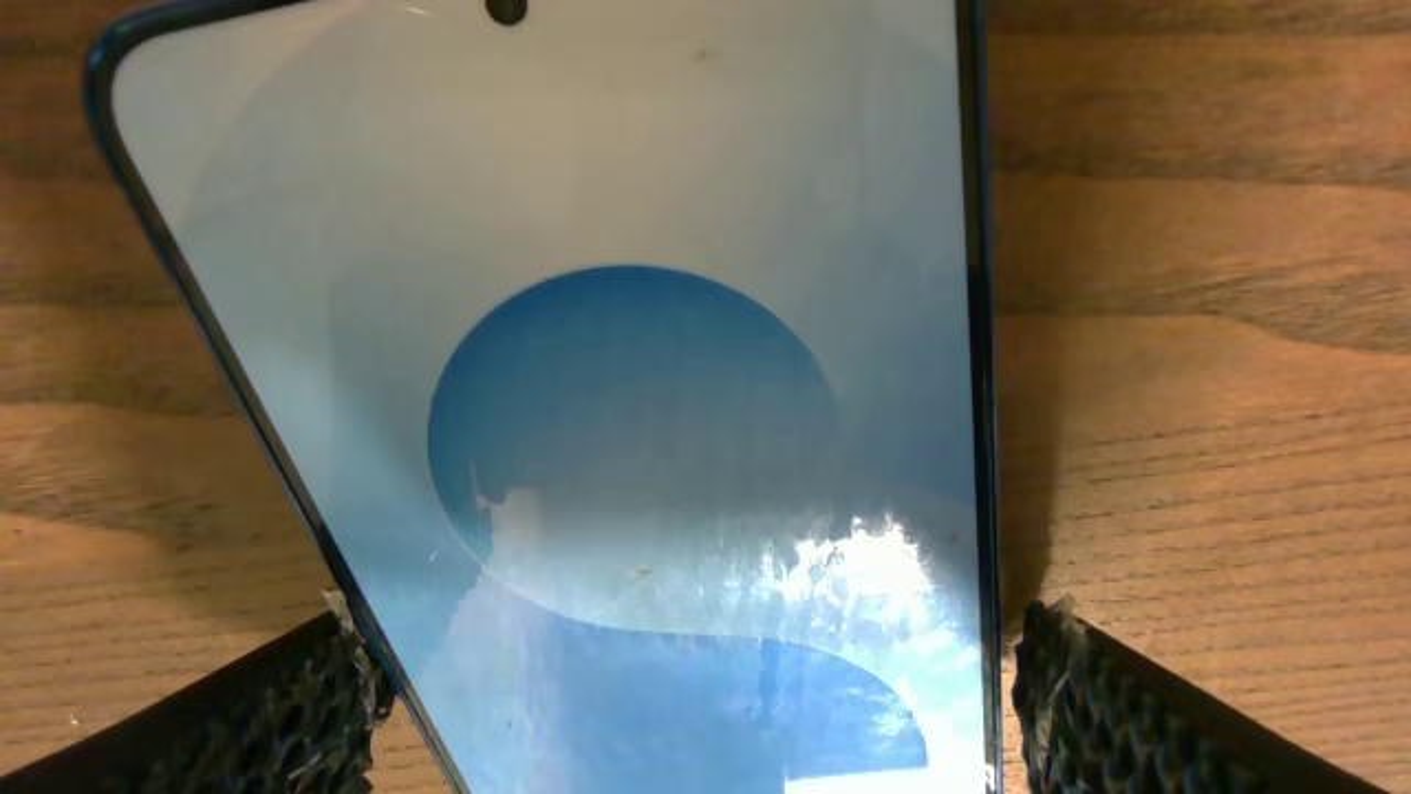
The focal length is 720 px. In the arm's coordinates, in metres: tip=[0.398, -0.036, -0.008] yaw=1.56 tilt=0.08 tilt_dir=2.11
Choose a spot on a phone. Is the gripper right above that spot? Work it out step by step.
Phone: pixel (565, 232)
Where the gripper would land: (703, 651)
Offset right in the image ≈ -0.014 m
Offset up in the image ≈ 0.055 m
Image right, in the arm's axes = (cos(yaw), sin(yaw)) = (cos(1.56), sin(1.56)) = (0.011, 1.000)
Image up, in the arm's axes = (-sin(yaw), cos(yaw)) = (-1.000, 0.011)
Move = offset right * image right + offset up * image up = -0.014 * (0.011, 1.000) + 0.055 * (-1.000, 0.011) = (-0.055, -0.013) m
New position = tip + move = (0.398, -0.036) + (-0.055, -0.013) = (0.343, -0.049) m
Distance to move = sqrt((-0.055)^2 + (-0.013)^2) = 0.057 m
Lined up (within 0.02 m)? 0.057 >= 0.02, so no
